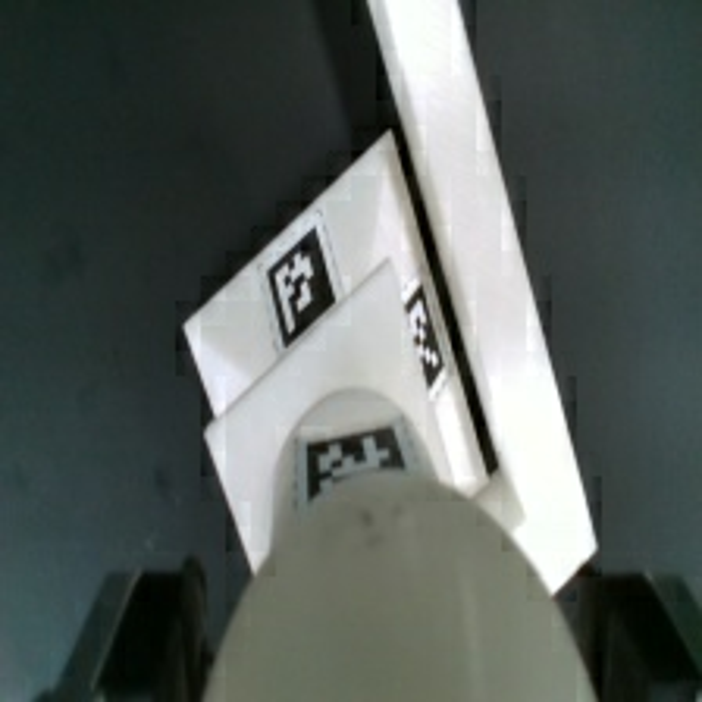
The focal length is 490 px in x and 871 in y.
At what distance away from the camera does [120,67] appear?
17.6 cm

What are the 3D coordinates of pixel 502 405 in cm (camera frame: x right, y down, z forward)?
(4.9, 1.1, 16.5)

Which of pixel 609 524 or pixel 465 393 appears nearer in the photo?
pixel 465 393

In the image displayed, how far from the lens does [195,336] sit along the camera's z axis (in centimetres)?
17.7

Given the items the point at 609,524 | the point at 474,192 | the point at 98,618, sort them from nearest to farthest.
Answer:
the point at 98,618, the point at 474,192, the point at 609,524

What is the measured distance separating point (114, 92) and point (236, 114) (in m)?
0.043

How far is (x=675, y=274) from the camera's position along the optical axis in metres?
0.194

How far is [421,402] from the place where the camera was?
13.0cm

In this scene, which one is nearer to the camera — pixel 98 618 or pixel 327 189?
pixel 98 618

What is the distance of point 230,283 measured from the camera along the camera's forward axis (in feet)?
0.582

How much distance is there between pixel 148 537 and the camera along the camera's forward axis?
0.195 metres

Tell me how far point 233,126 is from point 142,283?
0.047 meters

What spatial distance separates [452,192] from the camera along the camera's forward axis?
6.12 inches

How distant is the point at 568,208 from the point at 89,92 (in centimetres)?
17.7

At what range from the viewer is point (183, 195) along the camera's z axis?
0.596 ft

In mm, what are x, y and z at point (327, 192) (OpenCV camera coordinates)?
(-10, -30, 174)

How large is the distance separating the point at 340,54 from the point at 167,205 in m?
0.070
